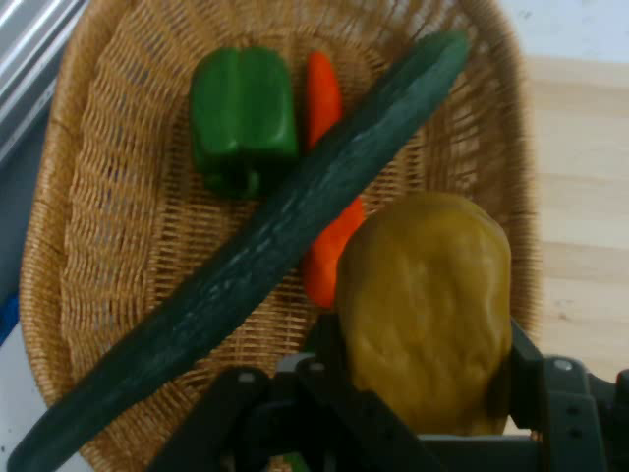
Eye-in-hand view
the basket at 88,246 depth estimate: 355 millimeters
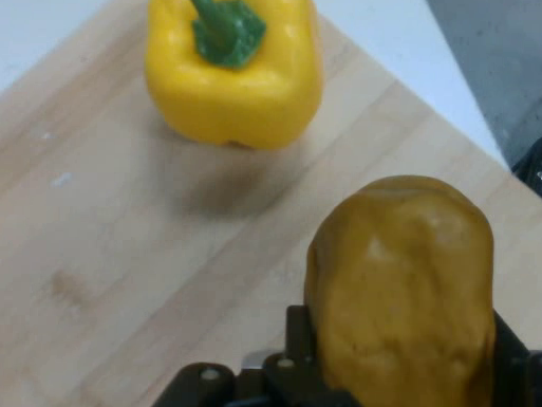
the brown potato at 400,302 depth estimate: 153 millimeters
